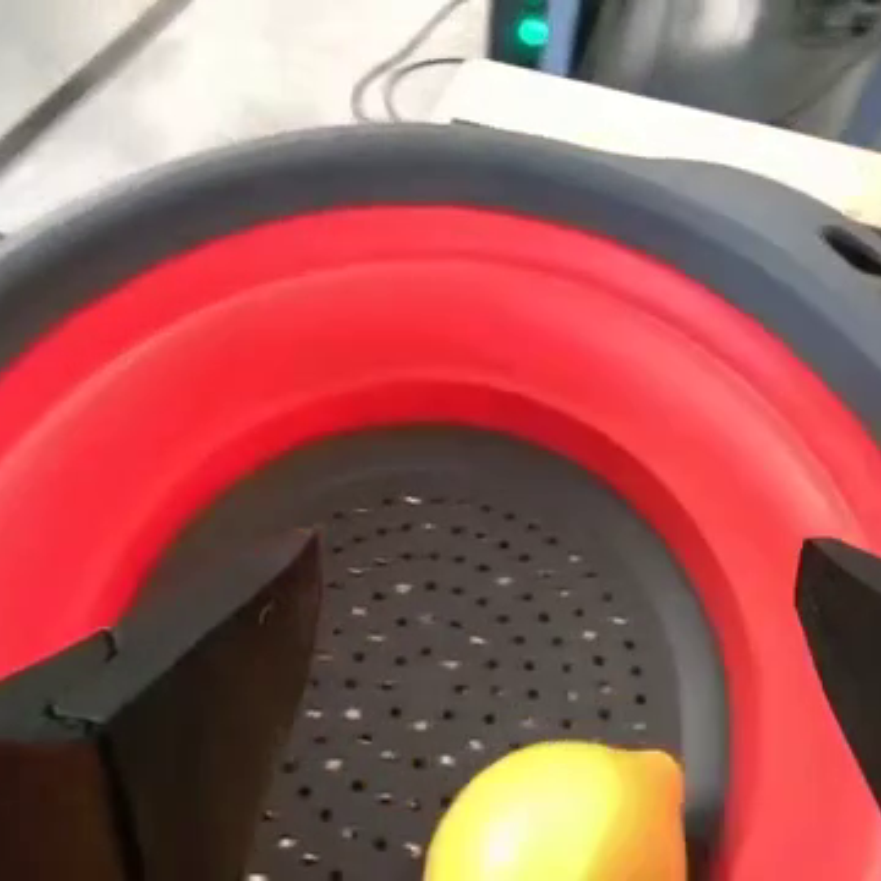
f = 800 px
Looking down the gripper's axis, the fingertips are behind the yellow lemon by 0.9 centimeters.
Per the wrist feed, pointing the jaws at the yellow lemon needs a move down.
